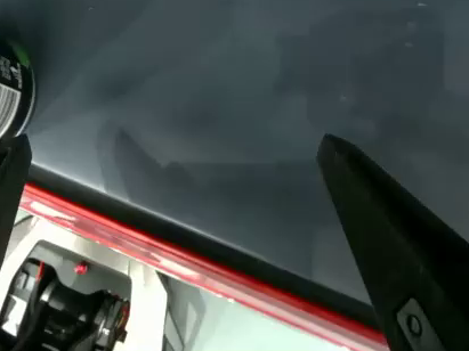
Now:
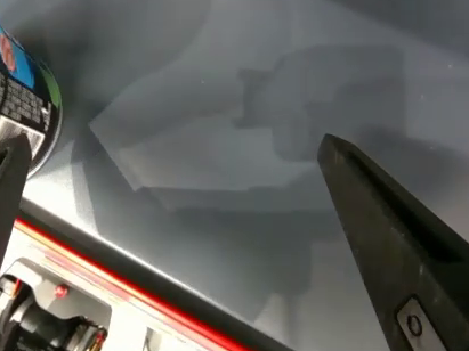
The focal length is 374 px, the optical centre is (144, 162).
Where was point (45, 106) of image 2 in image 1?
[13, 65]
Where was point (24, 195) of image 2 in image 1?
hidden
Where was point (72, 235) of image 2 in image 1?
[55, 176]
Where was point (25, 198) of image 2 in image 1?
hidden
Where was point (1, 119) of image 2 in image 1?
out of view
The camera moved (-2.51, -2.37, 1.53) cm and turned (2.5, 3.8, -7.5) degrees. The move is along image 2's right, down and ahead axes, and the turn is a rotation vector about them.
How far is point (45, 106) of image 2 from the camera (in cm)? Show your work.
In image 1: (13, 65)
Lens distortion: small
Without the rotation = (13, 65) rotated by (-2.5, -3.8, 7.5) degrees = (-1, 62)
Parallax in x = -1 − 45 = -46 px
Pixels from centre = -1 − 144 = -145 px
Depth = (focal length × move right − pixels from centre × move ahead) ÷ parallax = (374 × (-2.51) − (-145) × 1.53) ÷ (-46) = (-938.74 − (-221.85)) ÷ (-46) = -716.89 ÷ (-46) = 15.6 cm
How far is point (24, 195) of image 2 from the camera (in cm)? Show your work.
In image 1: hidden, so can't triangulate
Estimated depth ≈ 16.9 cm
